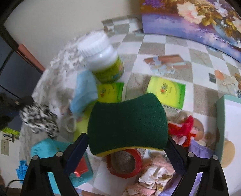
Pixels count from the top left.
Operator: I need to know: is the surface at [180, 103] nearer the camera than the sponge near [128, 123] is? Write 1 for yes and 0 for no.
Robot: 0
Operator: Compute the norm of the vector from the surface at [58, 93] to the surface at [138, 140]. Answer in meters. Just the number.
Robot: 0.279
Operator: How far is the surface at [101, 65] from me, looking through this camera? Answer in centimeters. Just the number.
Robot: 14.8
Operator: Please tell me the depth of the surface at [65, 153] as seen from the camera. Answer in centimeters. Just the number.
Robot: 6.5
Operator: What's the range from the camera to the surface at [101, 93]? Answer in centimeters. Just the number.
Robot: 17.1
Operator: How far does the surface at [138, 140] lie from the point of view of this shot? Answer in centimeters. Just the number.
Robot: 9.0
